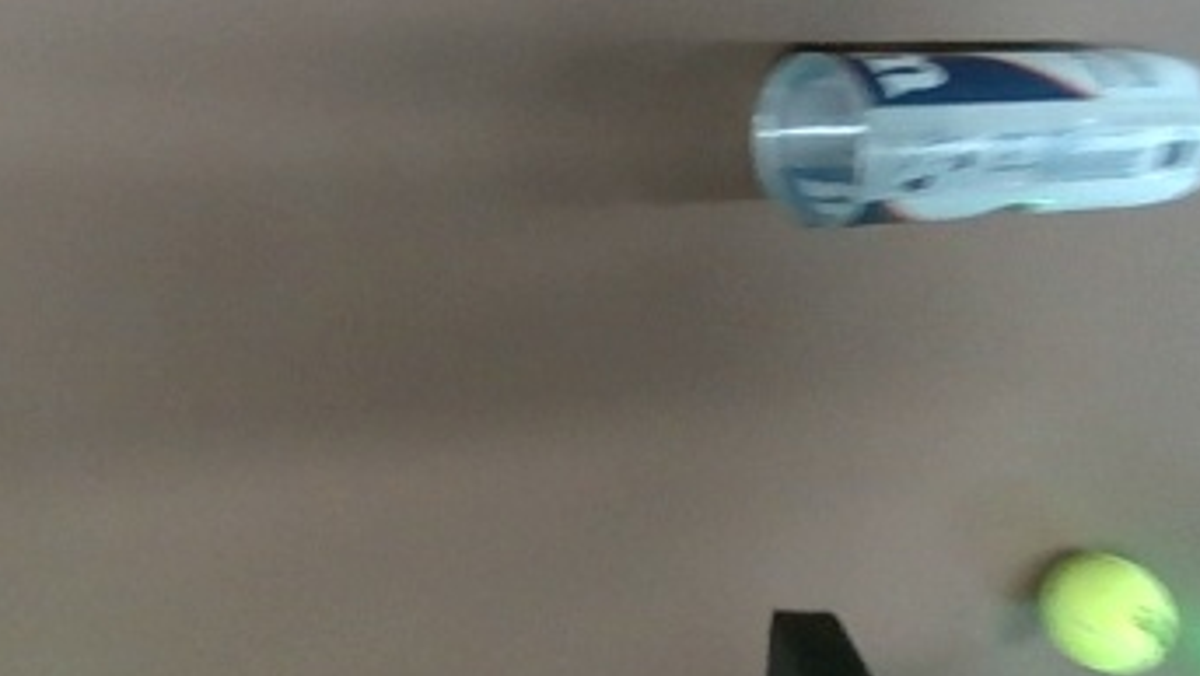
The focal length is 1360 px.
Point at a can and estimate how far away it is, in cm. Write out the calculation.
Location: (953, 131)
Opposite edges: (988, 50), (991, 211)
Size in the image = √((991 - 988)² + (211 - 50)²) = 161 px
Real size ≈ 6.9 cm
Distance from the camera = focal length · real size / size in the image = 1360 · 6.9 / 161 = 58.3 cm
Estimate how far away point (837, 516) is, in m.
0.733
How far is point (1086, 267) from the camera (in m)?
0.727
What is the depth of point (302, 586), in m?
0.619
